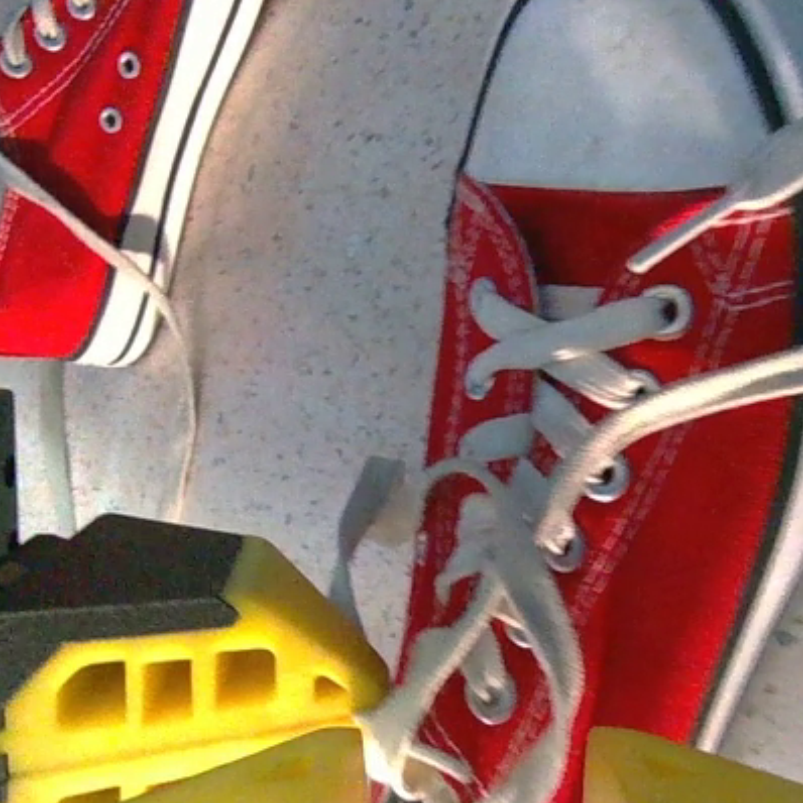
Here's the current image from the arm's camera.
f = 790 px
the on-screen vertical direction for getting the eyelet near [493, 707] to the red canvas shoe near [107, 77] is up
Pushing the red canvas shoe to the eyelet moves it, in depth from the camera, closer
The eyelet, compared to the red canvas shoe, appears on the right side in the image.
